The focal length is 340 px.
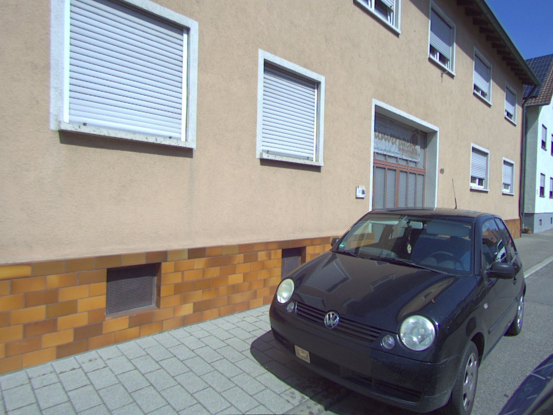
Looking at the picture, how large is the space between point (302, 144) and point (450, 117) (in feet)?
20.4

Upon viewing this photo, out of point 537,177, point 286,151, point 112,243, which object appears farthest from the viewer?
point 537,177

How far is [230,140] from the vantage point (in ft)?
14.1

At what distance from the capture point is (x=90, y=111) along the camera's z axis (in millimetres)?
3196

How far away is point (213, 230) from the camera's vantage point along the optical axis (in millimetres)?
4161

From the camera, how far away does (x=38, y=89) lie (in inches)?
112

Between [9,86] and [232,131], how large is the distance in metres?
2.28

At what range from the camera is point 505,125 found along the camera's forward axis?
1374 centimetres

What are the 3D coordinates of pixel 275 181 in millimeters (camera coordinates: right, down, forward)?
(-24, -352, 4867)

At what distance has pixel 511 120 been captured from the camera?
1453cm

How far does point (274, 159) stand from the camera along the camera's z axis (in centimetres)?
482

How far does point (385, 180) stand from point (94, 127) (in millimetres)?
6048

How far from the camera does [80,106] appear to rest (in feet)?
10.2

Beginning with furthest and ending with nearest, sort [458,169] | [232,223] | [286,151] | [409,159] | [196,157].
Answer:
[458,169] > [409,159] > [286,151] > [232,223] > [196,157]

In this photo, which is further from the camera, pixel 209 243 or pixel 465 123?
pixel 465 123

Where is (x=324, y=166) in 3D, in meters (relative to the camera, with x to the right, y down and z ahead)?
(0.79, -0.66, 5.69)

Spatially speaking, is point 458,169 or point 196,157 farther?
point 458,169

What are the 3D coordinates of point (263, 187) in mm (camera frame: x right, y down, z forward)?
(-184, -258, 4729)

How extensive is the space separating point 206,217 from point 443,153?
762 centimetres

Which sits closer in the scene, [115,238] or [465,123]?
[115,238]

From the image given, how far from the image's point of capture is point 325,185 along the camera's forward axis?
226 inches

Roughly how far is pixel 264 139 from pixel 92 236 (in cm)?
257

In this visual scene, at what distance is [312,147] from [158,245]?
2.96 meters
